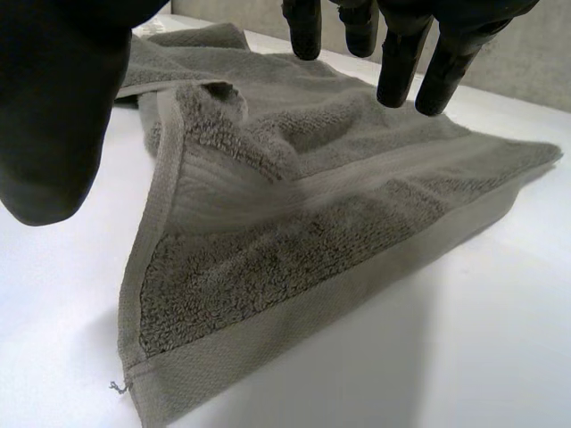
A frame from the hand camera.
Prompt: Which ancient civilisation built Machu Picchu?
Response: The Inca

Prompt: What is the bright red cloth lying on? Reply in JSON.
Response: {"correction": "the cloth is grey, not bright red", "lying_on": "a white surface"}

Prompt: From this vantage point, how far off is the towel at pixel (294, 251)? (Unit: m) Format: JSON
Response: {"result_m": 0.179}

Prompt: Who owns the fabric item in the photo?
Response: The photo doesn't show who owns it, so I can't tell.

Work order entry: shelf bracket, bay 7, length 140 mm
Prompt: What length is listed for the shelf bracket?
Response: 140 mm

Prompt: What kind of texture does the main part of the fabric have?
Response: Fuzzy, looped terry texture

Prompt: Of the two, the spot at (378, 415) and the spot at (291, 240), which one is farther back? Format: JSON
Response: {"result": "spot at (291, 240)"}

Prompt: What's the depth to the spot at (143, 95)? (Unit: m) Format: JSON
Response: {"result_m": 0.323}

